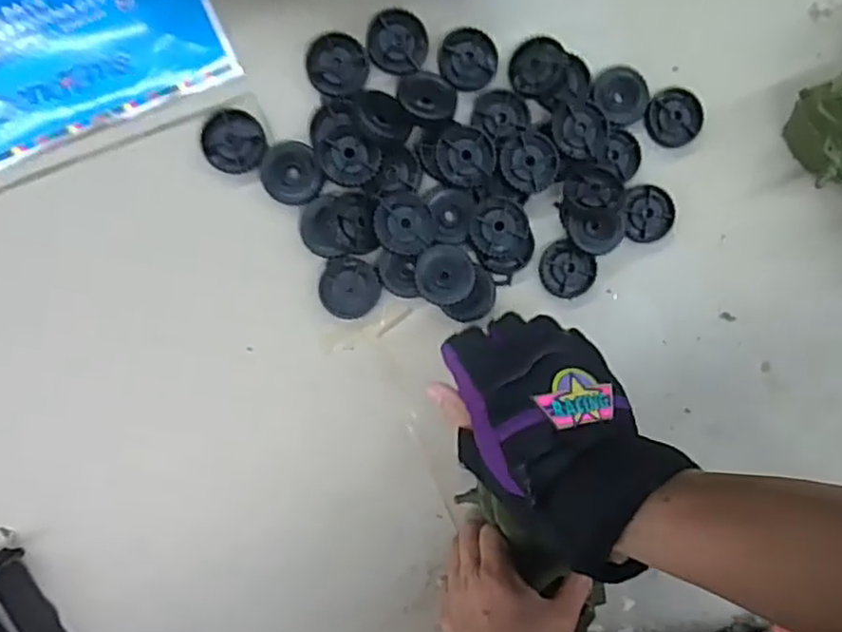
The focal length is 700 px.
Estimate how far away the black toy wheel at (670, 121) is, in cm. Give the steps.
Edge pixels: (674, 86), (674, 148)
Actual size ≈ 4.8 cm
Size in pixels = 148 − 86 = 62 px
Depth = focal length × actual size ÷ size in pixels = 700 × 4.8 ÷ 62 = 54.2 cm
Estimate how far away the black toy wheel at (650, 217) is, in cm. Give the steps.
Edge pixels: (648, 184), (648, 243)
Actual size ≈ 4.6 cm
Size in pixels = 243 − 184 = 59 px
Depth = focal length × actual size ÷ size in pixels = 700 × 4.6 ÷ 59 = 54.6 cm
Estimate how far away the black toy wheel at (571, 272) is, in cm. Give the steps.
Edge pixels: (543, 251), (591, 286)
Actual size ≈ 4.5 cm
Size in pixels = √((591 − 543)² + (286 − 251)²) = 59 px
Depth = focal length × actual size ÷ size in pixels = 700 × 4.5 ÷ 59 = 53.4 cm
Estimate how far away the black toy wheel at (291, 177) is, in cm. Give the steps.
Edge pixels: (259, 174), (323, 174)
Actual size ≈ 4.5 cm
Size in pixels = 323 − 259 = 64 px
Depth = focal length × actual size ÷ size in pixels = 700 × 4.5 ÷ 64 = 49.2 cm
